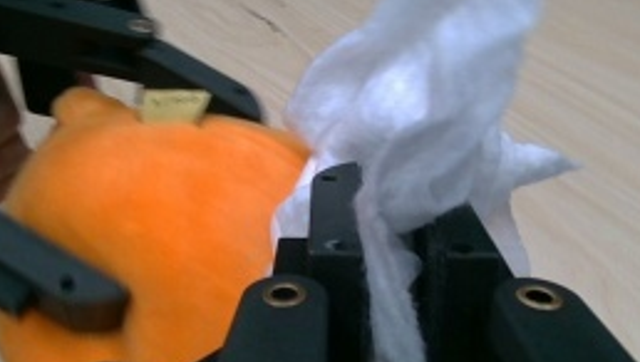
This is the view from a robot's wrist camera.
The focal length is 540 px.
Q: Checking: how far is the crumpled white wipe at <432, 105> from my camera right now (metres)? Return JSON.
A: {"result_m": 0.082}
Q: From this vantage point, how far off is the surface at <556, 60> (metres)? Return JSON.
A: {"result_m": 0.347}
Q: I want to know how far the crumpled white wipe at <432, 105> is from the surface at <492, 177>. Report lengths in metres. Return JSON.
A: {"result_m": 0.018}
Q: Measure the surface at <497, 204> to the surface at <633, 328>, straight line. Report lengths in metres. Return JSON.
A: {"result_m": 0.160}
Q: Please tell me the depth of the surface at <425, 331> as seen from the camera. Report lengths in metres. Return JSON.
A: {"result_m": 0.080}
